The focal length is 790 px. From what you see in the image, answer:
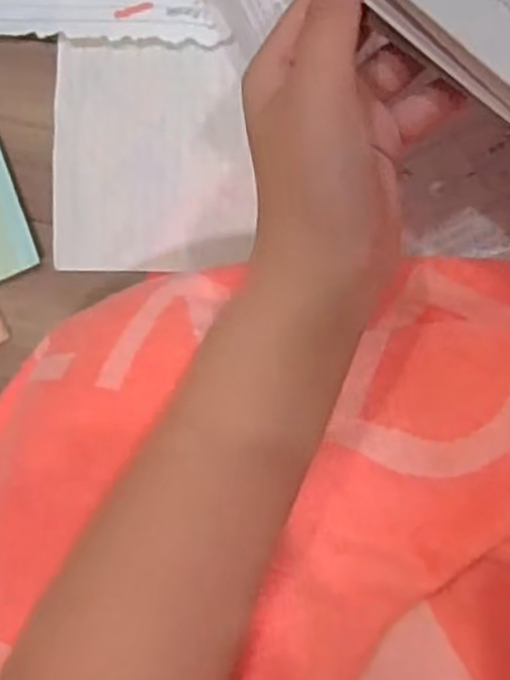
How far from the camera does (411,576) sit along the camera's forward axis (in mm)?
370

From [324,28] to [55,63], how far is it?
0.28 m

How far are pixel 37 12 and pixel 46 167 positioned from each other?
101 millimetres

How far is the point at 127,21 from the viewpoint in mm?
476

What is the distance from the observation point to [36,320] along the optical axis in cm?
50.7

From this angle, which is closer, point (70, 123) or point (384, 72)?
point (384, 72)

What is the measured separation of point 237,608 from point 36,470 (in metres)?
0.13

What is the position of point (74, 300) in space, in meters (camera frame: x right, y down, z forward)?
(-0.114, -0.026, 0.502)

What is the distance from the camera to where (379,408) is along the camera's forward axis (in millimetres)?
372

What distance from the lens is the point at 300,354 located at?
0.28 metres

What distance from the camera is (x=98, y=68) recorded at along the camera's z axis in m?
0.49

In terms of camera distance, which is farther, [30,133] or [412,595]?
[30,133]

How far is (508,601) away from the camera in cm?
38.0

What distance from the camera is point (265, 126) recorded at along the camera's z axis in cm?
27.6

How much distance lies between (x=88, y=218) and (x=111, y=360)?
0.14 metres

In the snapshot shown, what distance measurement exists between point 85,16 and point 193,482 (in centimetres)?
33.3

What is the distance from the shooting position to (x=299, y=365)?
28.4 centimetres

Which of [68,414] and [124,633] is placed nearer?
[124,633]

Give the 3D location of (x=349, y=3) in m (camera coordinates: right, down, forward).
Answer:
(0.033, -0.118, 0.264)

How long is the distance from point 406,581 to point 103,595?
0.15 m

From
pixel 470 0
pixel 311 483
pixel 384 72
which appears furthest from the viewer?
pixel 311 483

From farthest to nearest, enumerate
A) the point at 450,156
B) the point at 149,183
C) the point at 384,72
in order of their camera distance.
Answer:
the point at 149,183
the point at 450,156
the point at 384,72

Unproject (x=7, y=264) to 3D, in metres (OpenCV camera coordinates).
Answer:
(-0.156, -0.049, 0.500)
